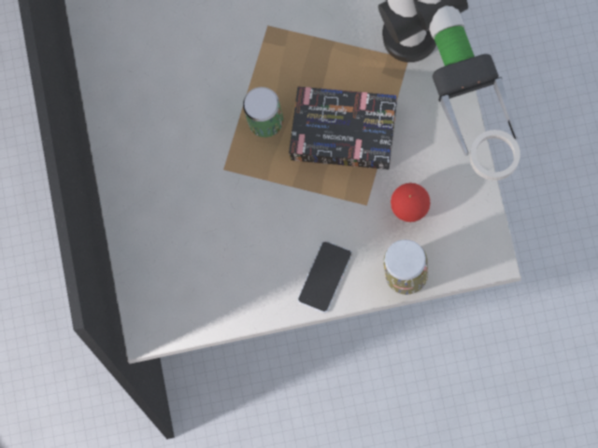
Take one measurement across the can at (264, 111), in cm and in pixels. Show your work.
Physical span: about 7.2 cm
Endpoints: (245, 117), (279, 107)
Apparent span = sqrt((279 - 245)^2 + (117 - 107)^2) = 35 px
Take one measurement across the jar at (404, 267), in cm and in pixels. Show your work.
Physical span: about 8.4 cm
Endpoints: (384, 267), (427, 267)
Apparent span = 427 - 384 = 43 px
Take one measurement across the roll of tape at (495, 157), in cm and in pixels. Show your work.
Physical span: about 10.0 cm
Endpoints: (495, 130), (495, 179)
Apparent span = 179 - 130 = 49 px
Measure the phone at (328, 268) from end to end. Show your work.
Physical span: about 13.8 cm
Endpoints: (311, 307), (338, 246)
Apparent span = sqrt((338 - 311)^2 + (307 - 246)^2) = 67 px
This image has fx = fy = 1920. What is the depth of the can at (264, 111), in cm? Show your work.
Depth = focal length * physical span / apparent span = 1920 * 7.2 / 35 = 395.0 cm
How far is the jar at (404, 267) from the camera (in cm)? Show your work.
Depth = focal length * physical span / apparent span = 1920 * 8.4 / 43 = 375.1 cm
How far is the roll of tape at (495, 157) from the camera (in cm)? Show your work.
Depth = focal length * physical span / apparent span = 1920 * 10.0 / 49 = 391.8 cm
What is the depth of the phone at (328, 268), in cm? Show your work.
Depth = focal length * physical span / apparent span = 1920 * 13.8 / 67 = 395.5 cm
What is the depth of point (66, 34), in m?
4.213
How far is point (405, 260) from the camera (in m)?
3.746
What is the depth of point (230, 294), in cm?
388.3
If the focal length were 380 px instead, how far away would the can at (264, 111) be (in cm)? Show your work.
Depth = focal length * physical span / apparent span = 380 * 7.2 / 35 = 78.2 cm
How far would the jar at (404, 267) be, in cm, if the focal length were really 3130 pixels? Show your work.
Depth = focal length * physical span / apparent span = 3130 * 8.4 / 43 = 611.4 cm
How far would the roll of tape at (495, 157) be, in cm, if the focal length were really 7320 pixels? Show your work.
Depth = focal length * physical span / apparent span = 7320 * 10.0 / 49 = 1493.9 cm
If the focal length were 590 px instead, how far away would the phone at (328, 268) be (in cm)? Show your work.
Depth = focal length * physical span / apparent span = 590 * 13.8 / 67 = 121.5 cm
